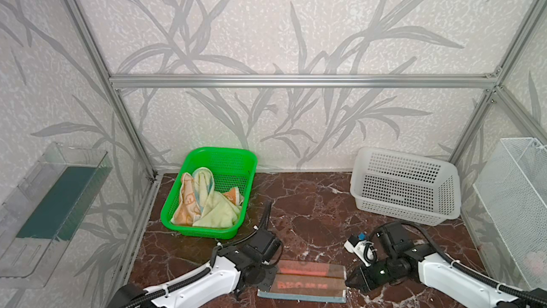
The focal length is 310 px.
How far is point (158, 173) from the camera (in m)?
1.27
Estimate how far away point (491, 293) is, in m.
0.49
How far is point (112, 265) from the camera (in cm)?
101.6
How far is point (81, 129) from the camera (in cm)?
87.5
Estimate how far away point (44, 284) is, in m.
0.59
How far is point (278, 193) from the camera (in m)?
1.18
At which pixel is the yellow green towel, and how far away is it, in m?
(217, 210), 1.038 m
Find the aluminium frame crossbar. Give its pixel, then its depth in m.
(283, 80), 0.967 m
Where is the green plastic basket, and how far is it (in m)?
(209, 196), 1.066 m
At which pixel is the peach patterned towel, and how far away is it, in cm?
(188, 210), 103.4 cm
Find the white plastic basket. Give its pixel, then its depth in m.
(425, 190), 1.175 m
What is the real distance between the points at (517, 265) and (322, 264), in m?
0.50
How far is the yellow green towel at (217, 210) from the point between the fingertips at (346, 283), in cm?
47.6
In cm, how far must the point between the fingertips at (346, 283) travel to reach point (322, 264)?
13.0
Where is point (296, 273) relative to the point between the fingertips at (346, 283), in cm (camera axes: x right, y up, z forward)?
-13.6, 1.0, 8.3
